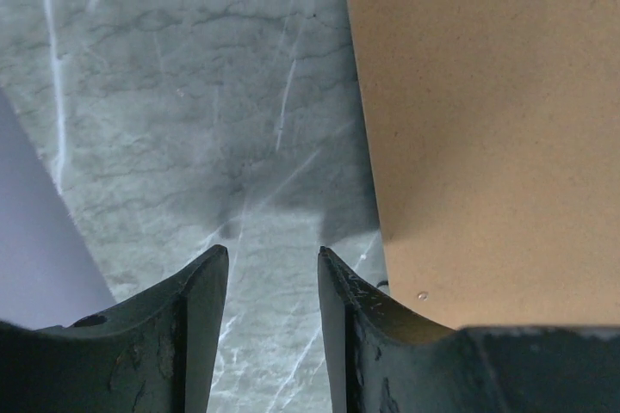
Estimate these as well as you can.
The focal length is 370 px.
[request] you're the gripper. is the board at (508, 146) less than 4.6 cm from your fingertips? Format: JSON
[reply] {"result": false}
